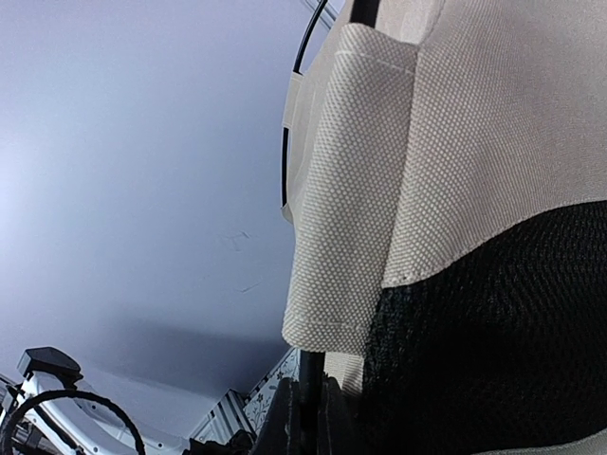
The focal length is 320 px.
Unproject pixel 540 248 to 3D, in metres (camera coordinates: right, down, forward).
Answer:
(0.069, 0.007, 0.077)

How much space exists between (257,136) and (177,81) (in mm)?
179

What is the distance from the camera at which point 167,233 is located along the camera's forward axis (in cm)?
54.1

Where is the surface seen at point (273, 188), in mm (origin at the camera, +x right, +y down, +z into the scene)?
(-60, -72, 612)

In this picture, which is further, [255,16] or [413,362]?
[255,16]

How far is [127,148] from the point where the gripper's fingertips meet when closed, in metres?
0.524

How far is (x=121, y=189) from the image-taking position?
490 mm

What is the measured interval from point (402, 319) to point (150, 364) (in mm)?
657

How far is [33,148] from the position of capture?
402mm

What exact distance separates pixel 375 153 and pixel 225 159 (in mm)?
534

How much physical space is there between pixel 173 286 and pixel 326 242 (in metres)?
0.570

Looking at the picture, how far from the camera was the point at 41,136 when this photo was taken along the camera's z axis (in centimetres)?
40.4

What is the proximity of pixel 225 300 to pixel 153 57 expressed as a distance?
1.550 feet

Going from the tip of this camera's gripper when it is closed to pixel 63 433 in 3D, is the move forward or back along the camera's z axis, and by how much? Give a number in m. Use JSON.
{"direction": "forward", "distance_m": 0.138}

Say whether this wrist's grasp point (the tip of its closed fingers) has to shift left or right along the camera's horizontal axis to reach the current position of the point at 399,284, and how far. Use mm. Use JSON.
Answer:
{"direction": "right", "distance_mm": 18}

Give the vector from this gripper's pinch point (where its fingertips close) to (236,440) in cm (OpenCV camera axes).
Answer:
(-13.2, 35.8, 42.3)

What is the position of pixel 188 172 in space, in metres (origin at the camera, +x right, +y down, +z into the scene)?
(-0.204, -0.092, 0.536)

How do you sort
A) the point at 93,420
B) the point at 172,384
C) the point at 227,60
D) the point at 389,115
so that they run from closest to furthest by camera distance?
the point at 389,115 → the point at 93,420 → the point at 227,60 → the point at 172,384

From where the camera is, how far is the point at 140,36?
0.443 meters

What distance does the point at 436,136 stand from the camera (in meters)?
0.062

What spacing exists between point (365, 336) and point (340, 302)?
1.1cm

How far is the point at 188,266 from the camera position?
56.9 centimetres

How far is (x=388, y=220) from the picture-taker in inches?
2.53

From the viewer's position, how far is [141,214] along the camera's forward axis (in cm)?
51.5

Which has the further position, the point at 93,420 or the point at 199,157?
the point at 199,157

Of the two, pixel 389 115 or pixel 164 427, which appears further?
pixel 164 427

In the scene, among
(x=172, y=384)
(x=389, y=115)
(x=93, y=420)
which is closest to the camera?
(x=389, y=115)
